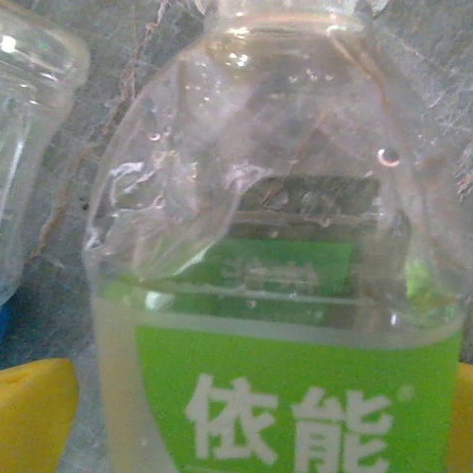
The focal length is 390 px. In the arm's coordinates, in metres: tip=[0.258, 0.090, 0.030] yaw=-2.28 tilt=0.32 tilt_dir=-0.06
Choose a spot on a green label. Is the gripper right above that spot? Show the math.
Green label: at (245, 404)
Going straight down, the gripper lands at: (252, 378)
Offset right in the picture: about 0.005 m
Offset up in the picture: about 0.013 m, ignoring height (the point only appears below the landing spot because of the viewpoint)
Picture right, in the arm's axes = (cos(yaw), sin(yaw)) = (cos(-2.28), sin(-2.28)) = (-0.651, -0.759)
Picture up, in the arm's axes = (-sin(yaw), cos(yaw)) = (0.759, -0.651)
Move = offset right * picture right + offset up * picture up = 0.005 * (-0.651, -0.759) + 0.013 * (0.759, -0.651) = (0.007, -0.012) m
New position = tip + move = (0.258, 0.090) + (0.007, -0.012) = (0.265, 0.078) m
Distance to move = sqrt(0.007^2 + (-0.012)^2) = 0.014 m
Lined up (within 0.02 m)? 0.014 < 0.02, so yes
